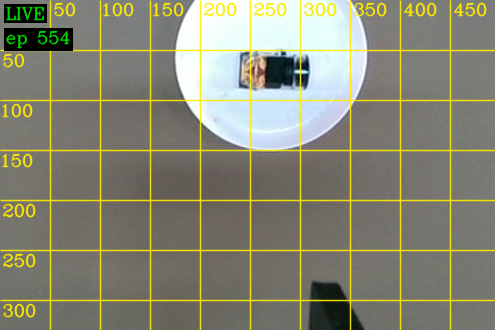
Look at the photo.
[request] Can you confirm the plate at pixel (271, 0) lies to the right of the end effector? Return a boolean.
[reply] True
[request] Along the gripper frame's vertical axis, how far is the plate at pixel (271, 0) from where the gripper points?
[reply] 10.2 cm up
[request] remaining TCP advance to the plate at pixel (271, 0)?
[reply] 40.0 cm
